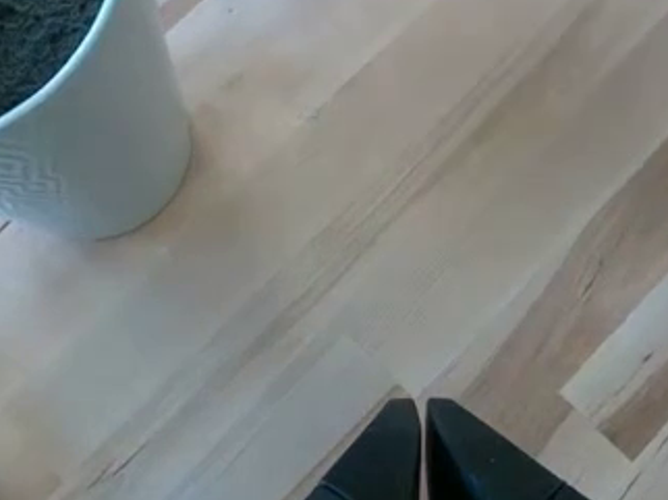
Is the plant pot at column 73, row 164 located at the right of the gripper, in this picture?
No.
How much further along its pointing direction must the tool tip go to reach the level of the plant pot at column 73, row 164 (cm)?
Approximately 13.8 cm.
